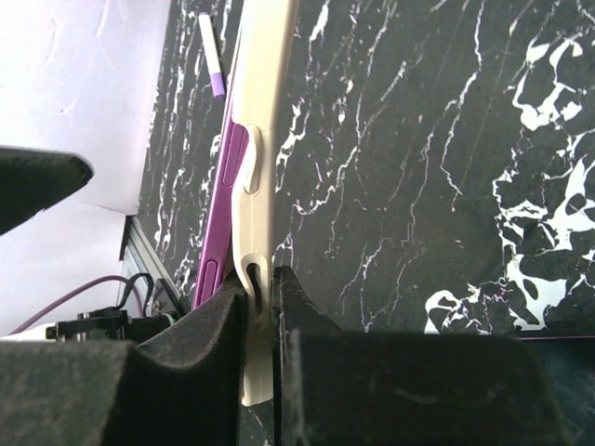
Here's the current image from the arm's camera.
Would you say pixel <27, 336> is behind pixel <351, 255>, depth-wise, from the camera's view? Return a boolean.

True

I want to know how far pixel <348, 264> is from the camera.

11.3 inches.

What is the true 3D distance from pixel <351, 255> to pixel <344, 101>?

4.4 inches.

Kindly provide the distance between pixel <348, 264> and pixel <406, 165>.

3.2 inches.

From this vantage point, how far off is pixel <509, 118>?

8.0 inches.

